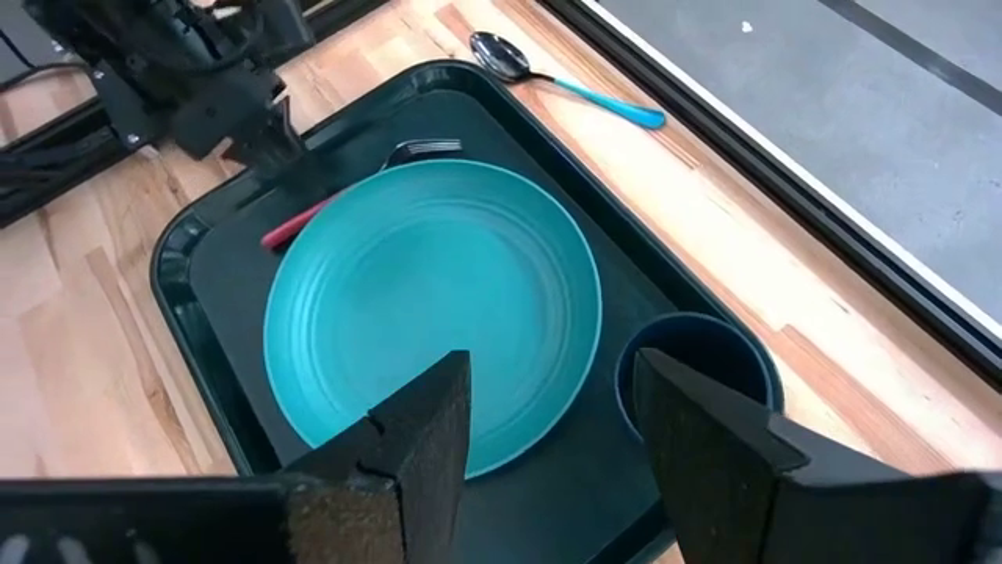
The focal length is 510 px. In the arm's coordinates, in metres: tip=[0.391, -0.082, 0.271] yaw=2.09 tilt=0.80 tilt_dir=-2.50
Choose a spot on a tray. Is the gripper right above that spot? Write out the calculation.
Tray: at (565, 508)
Where the gripper would land: (571, 471)
Error right in the picture ≈ -0.005 m
Error up in the picture ≈ -0.023 m
Picture right, in the arm's axes = (cos(yaw), sin(yaw)) = (cos(2.09), sin(2.09)) = (-0.496, 0.868)
Picture up, in the arm's axes = (-sin(yaw), cos(yaw)) = (-0.868, -0.496)
Move = error right * picture right + error up * picture up = -0.005 * (-0.496, 0.868) + (-0.023) * (-0.868, -0.496) = (0.022, 0.007) m
New position = tip + move = (0.391, -0.082) + (0.022, 0.007) = (0.413, -0.075) m
Length of the move = sqrt(0.022^2 + 0.007^2) = 0.023 m
Lined up (within 0.02 m)? 0.023 >= 0.02, so no
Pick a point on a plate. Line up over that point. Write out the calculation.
Plate: at (440, 260)
Where the gripper would land: (571, 471)
Error right in the picture ≈ -0.101 m
Error up in the picture ≈ 0.165 m
Picture right, in the arm's axes = (cos(yaw), sin(yaw)) = (cos(2.09), sin(2.09)) = (-0.496, 0.868)
Picture up, in the arm's axes = (-sin(yaw), cos(yaw)) = (-0.868, -0.496)
Move = error right * picture right + error up * picture up = -0.101 * (-0.496, 0.868) + 0.165 * (-0.868, -0.496) = (-0.093, -0.170) m
New position = tip + move = (0.391, -0.082) + (-0.093, -0.170) = (0.298, -0.252) m
Length of the move = sqrt((-0.093)^2 + (-0.170)^2) = 0.194 m
Lined up before the move (within 0.02 m)? 0.194 >= 0.02, so no
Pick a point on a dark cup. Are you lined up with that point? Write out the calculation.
Dark cup: at (694, 337)
Where the gripper would land: (571, 471)
Error right in the picture ≈ 0.079 m
Error up in the picture ≈ 0.071 m
Picture right, in the arm's axes = (cos(yaw), sin(yaw)) = (cos(2.09), sin(2.09)) = (-0.496, 0.868)
Picture up, in the arm's axes = (-sin(yaw), cos(yaw)) = (-0.868, -0.496)
Move = error right * picture right + error up * picture up = 0.079 * (-0.496, 0.868) + 0.071 * (-0.868, -0.496) = (-0.101, 0.033) m
New position = tip + move = (0.391, -0.082) + (-0.101, 0.033) = (0.290, -0.049) m
Length of the move = sqrt((-0.101)^2 + 0.033^2) = 0.106 m
Lined up (within 0.02 m)? 0.106 >= 0.02, so no
